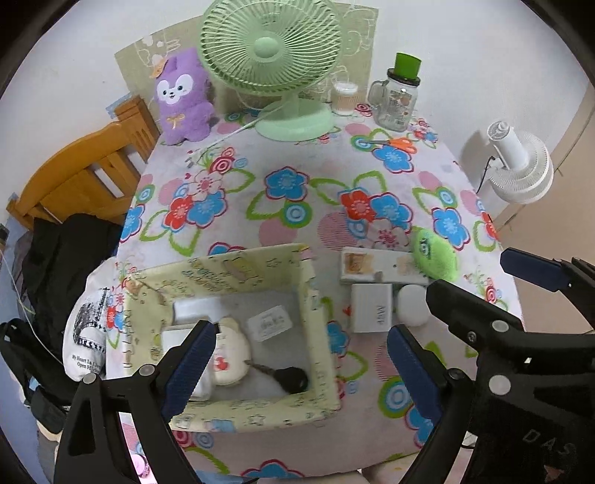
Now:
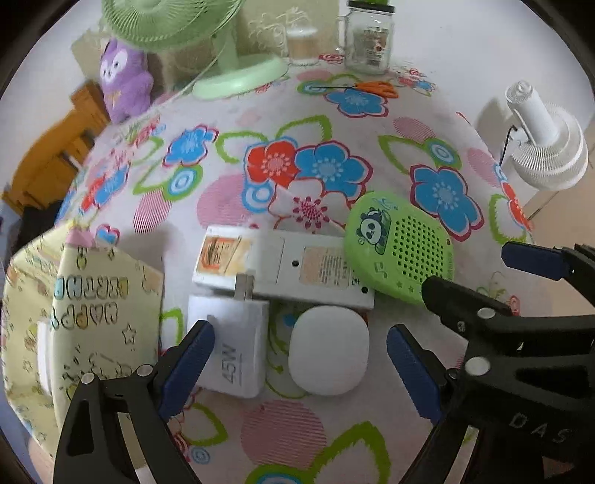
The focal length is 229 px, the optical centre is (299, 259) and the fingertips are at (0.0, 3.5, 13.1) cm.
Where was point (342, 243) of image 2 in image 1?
[412, 255]
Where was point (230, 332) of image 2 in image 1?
[380, 299]
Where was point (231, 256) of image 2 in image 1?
[364, 264]
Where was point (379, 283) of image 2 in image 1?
[431, 272]
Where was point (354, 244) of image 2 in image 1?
[420, 256]
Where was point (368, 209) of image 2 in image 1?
[421, 238]
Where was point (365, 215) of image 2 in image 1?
[420, 241]
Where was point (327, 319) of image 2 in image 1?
[412, 290]
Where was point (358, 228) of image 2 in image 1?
[419, 248]
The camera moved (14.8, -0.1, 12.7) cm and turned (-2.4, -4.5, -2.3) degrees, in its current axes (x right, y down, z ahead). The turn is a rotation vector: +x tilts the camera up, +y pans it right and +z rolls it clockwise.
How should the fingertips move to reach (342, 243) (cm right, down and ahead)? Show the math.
Same point in image 1: (412, 255)
Lens distortion: too large to triangulate
Estimated depth ~ 14.5 cm
Right of the camera = (x - centre x) * depth / focal length = (342 - 299) * 14.5 / 229 = 2.7 cm
Down from the camera = (y - centre y) * depth / focal length = (243 - 259) * 14.5 / 229 = -1.0 cm
From the fingertips = (right, down, depth) - fingertips = (2.7, -1.0, 14.5) - (0.0, 3.5, 13.1) = (2.7, -4.5, 1.4) cm
Between the fingers? no
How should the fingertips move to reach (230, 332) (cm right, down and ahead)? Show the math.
Same point in image 1: (380, 299)
Lens distortion: small
With the camera's turn undone = (380, 299) rotated by (2.4, 4.5, 2.3) degrees = (399, 294)
Disparity in x = 399 - 230 = 169 px
Pixels from centre = 399 - 299 = 100 px
Depth = (focal length * move right - pixels from centre * move ahead) / disparity = (229 * 14.8 - 100 * 12.7) / 169 = (3389.2 - 1270) / 169 = 2119.2 / 169 = 12.5 cm
Right of the camera ~ -4.1 cm
Down from the camera ~ 4.3 cm
From the fingertips = (right, down, depth) - fingertips = (-4.1, 4.3, 12.5) - (0.0, 3.5, 13.1) = (-4.1, 0.8, -0.6) cm
Between the fingers? maybe
